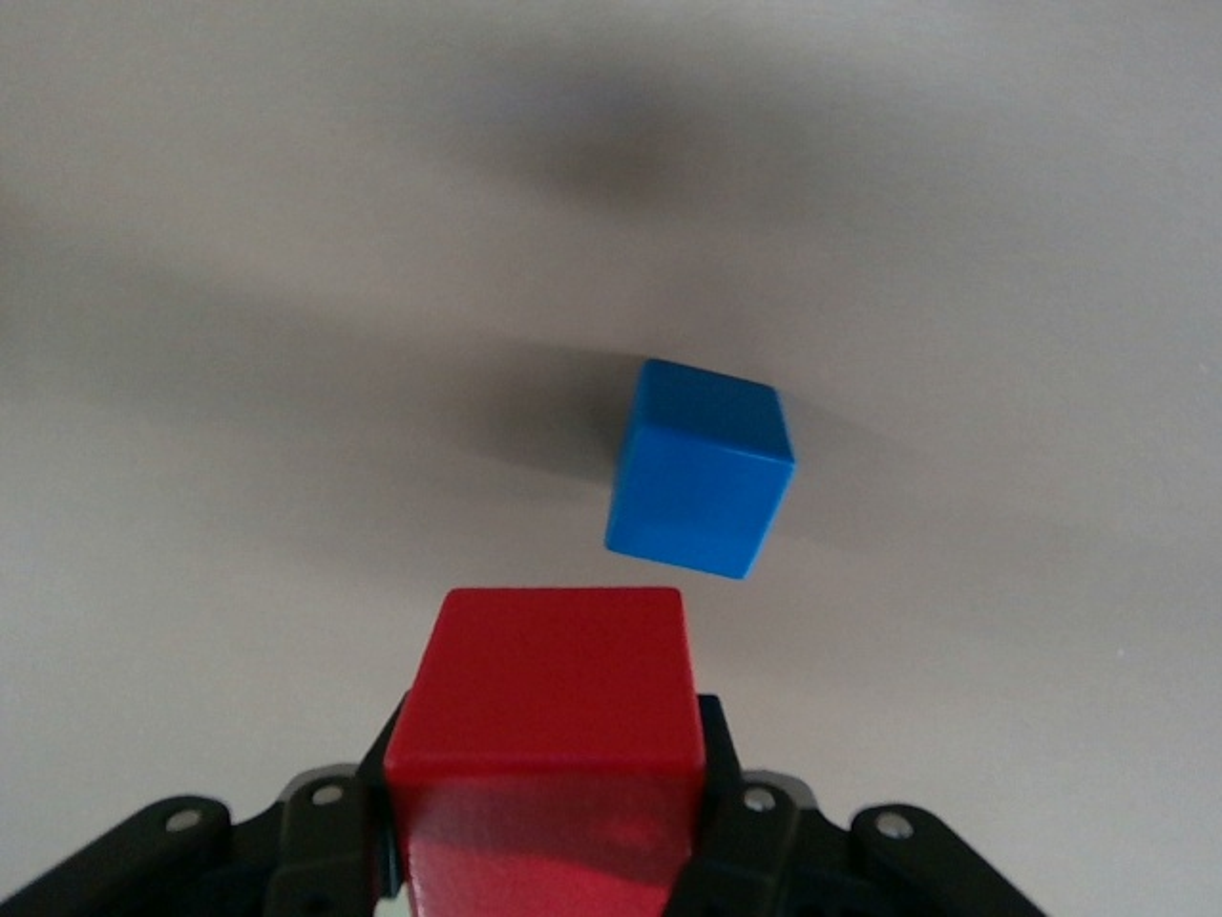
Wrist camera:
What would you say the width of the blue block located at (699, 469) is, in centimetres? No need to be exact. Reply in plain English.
In reality, the blue block located at (699, 469) is 5 centimetres wide.

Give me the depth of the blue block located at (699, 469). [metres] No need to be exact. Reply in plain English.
The camera sees the blue block located at (699, 469) at a depth of 0.23 metres.

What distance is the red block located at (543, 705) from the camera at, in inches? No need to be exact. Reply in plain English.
Seen from the camera, the red block located at (543, 705) lies at a depth of 5 inches.

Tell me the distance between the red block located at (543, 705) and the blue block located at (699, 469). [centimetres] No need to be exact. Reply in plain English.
Going straight from the red block located at (543, 705) to the blue block located at (699, 469) covers 11 centimetres.

